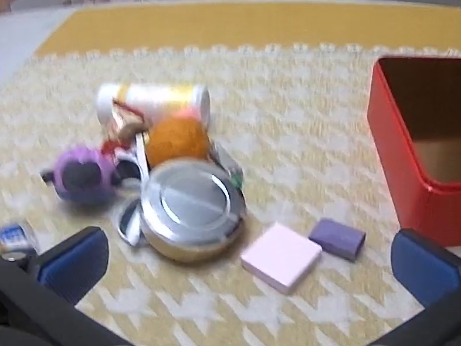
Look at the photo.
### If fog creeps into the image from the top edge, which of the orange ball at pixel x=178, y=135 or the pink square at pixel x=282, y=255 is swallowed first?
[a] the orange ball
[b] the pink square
[a] the orange ball

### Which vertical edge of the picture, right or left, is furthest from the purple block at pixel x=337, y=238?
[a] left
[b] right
[a] left

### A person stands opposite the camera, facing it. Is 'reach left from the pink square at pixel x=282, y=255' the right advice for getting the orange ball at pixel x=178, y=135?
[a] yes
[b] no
[b] no

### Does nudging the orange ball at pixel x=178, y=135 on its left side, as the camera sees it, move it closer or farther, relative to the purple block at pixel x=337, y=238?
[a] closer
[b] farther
[a] closer

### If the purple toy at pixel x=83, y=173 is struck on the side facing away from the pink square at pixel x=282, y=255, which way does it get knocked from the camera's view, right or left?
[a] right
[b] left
[a] right

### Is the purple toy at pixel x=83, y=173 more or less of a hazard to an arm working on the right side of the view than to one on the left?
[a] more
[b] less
[b] less

